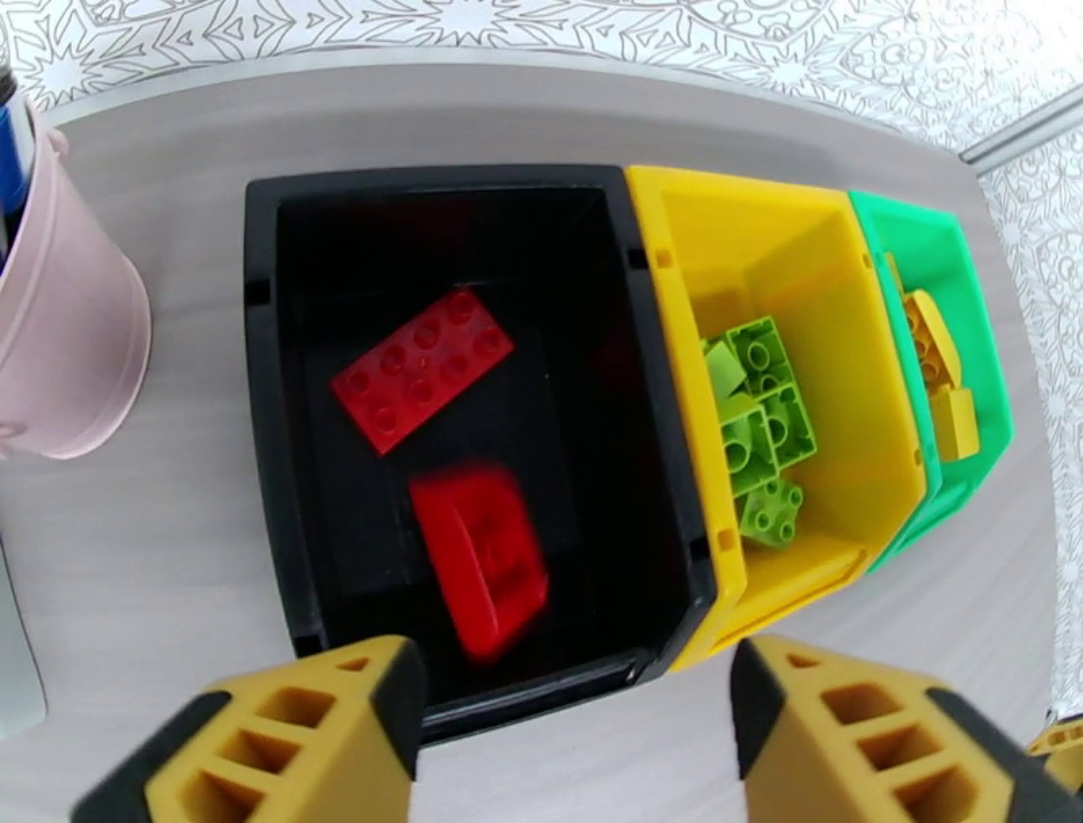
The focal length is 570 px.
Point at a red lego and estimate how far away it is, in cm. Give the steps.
Pixel: (418, 370)
Edge pixels: (353, 420), (489, 315)
Apparent size = √((489 - 353)² + (420 - 315)²) = 172 px
Physical size ≈ 6.2 cm
Depth = focal length · physical size / apparent size = 570 · 6.2 / 172 = 20.5 cm
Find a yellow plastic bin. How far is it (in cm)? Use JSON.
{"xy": [738, 249], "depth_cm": 24.6}
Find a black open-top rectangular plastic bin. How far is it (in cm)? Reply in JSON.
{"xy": [351, 252], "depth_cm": 17.4}
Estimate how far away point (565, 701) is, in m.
0.177
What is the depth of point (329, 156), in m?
0.223
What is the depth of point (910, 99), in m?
0.379
